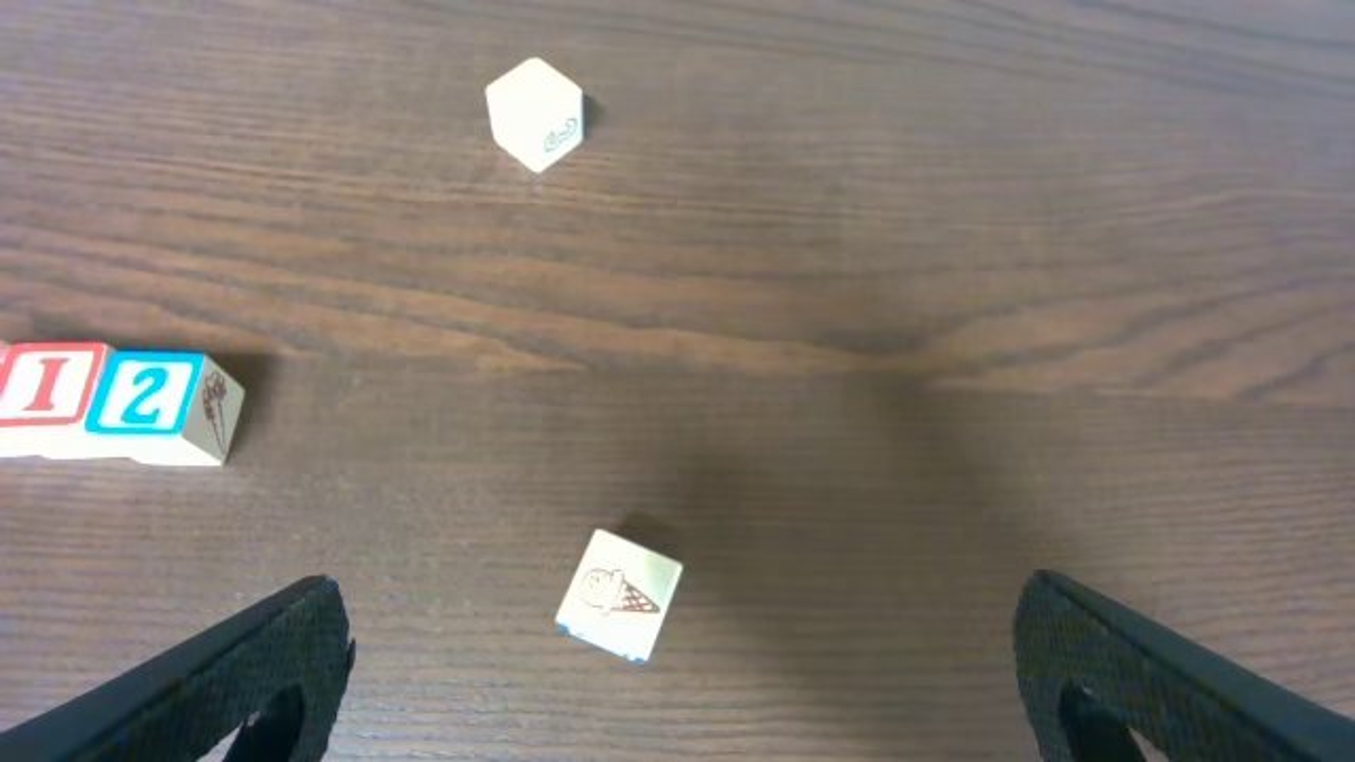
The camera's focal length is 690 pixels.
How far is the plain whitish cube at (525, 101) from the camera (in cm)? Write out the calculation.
Actual size ≈ 4.3 cm
Endpoints: (499, 76), (573, 149)
Size in pixels = √((573 − 499)² + (149 − 76)²) = 104 px
Depth = focal length × actual size / size in pixels = 690 × 4.3 / 104 = 28.5 cm
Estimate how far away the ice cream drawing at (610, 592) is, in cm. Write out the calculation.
Actual size ≈ 1.9 cm
Endpoints: (581, 592), (642, 592)
Size in pixels = 642 − 581 = 61 px
Depth = focal length × actual size / size in pixels = 690 × 1.9 / 61 = 21.5 cm
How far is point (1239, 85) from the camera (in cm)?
38.8
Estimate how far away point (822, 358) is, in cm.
28.4
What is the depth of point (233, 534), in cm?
23.2
